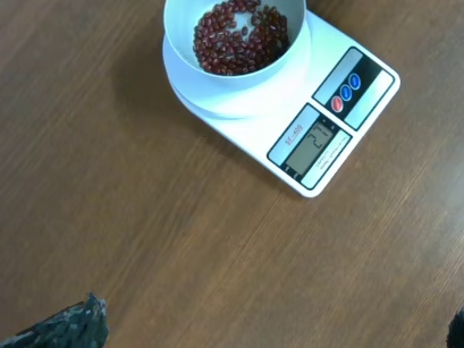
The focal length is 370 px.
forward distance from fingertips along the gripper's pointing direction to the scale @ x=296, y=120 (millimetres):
280
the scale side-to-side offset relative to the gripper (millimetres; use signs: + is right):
13
